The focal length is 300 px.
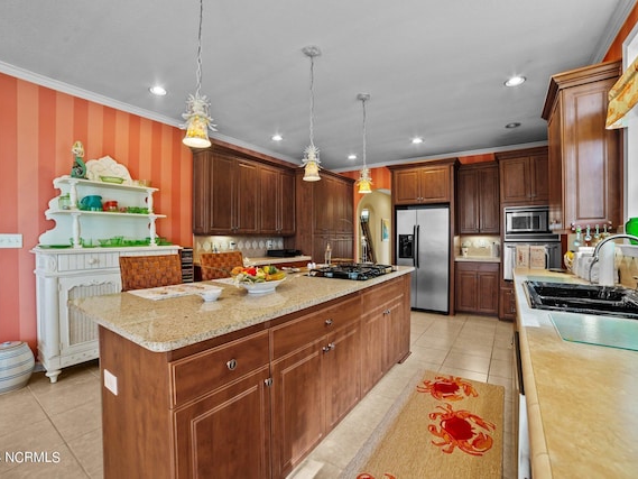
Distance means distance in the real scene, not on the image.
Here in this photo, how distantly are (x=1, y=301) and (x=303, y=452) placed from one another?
9.97ft

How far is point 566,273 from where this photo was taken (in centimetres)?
295

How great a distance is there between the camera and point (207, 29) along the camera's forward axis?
2.25 metres

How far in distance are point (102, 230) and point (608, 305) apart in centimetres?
434

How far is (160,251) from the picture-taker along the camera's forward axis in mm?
3444

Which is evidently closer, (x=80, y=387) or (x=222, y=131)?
(x=80, y=387)

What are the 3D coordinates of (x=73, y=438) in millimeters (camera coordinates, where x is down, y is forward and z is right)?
(1284, 1924, -1588)

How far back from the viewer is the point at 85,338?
9.34 ft

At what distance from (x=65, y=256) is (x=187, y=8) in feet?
7.64

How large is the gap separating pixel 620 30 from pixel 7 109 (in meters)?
5.07

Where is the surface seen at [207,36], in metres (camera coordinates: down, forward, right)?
(-1.59, 2.33, -0.87)

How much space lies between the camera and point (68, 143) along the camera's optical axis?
3.07 m

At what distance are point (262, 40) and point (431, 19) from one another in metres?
1.28

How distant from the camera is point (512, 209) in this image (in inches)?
180

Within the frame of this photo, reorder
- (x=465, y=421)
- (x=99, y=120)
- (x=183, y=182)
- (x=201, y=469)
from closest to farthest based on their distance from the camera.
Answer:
1. (x=201, y=469)
2. (x=465, y=421)
3. (x=99, y=120)
4. (x=183, y=182)

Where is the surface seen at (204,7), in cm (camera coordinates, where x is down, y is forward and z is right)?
(-159, 204, -78)

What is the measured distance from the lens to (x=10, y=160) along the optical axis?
107 inches

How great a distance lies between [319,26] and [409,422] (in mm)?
2950

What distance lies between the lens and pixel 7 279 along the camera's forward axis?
2.72 metres

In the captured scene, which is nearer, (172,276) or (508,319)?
(172,276)

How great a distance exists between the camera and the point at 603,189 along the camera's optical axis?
7.09ft

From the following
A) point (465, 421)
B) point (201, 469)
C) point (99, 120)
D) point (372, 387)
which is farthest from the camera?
point (99, 120)

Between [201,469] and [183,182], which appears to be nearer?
[201,469]
